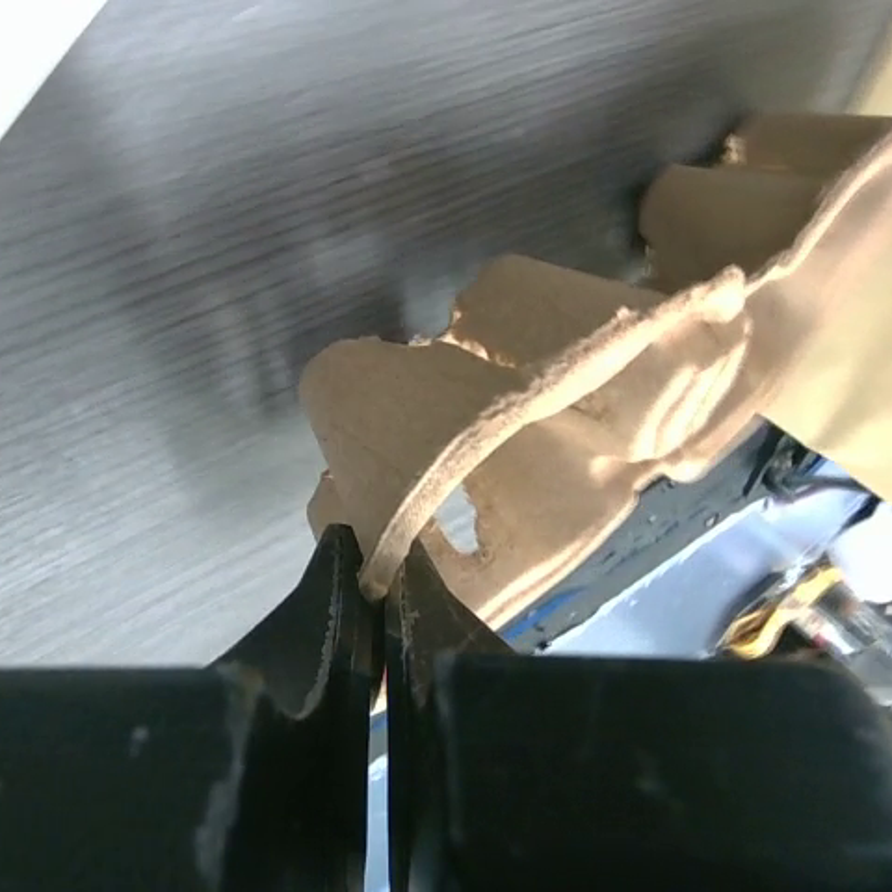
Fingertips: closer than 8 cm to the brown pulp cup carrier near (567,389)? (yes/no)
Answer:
Yes
